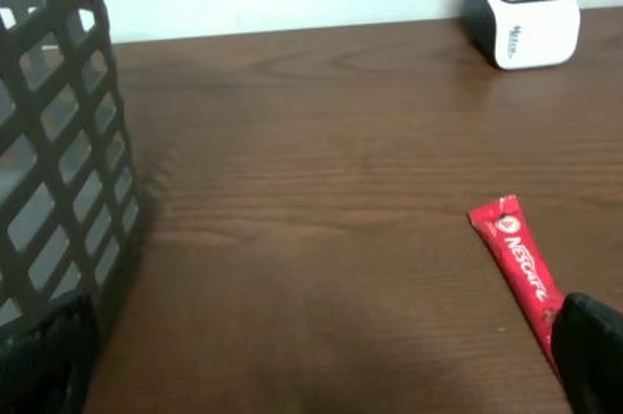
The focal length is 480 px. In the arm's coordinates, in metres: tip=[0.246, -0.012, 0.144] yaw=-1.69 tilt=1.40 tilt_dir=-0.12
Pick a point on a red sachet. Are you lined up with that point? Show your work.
Red sachet: pixel (497, 219)
Going straight down, the gripper lands: below the image
Error right in the image: about 0.112 m
Error up in the image: about 0.169 m
Image right, in the arm's axes = (cos(yaw), sin(yaw)) = (cos(-1.69), sin(-1.69)) = (-0.119, -0.993)
Image up, in the arm's axes = (-sin(yaw), cos(yaw)) = (0.993, -0.119)
Move = error right * image right + error up * image up = 0.112 * (-0.119, -0.993) + 0.169 * (0.993, -0.119) = (0.154, -0.131) m
Target = tip + move = (0.246, -0.012) + (0.154, -0.131) = (0.400, -0.143) m
Length of the move = sqrt(0.154^2 + (-0.131)^2) = 0.202 m
Lined up (within 0.02 m)? 0.202 >= 0.02, so no
